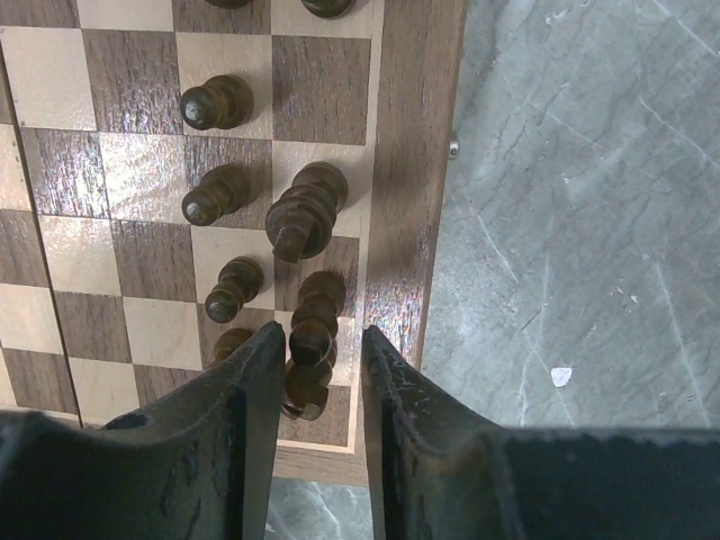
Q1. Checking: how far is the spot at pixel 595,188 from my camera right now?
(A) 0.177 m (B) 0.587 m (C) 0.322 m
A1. A

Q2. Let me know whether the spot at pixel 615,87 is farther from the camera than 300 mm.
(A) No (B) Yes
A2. A

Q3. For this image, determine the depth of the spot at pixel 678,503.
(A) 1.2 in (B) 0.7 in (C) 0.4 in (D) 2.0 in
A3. A

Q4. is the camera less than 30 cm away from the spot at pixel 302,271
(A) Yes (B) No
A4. A

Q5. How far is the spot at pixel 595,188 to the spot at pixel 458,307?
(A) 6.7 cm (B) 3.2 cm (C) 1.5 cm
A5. A

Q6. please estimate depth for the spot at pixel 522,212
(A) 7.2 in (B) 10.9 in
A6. A

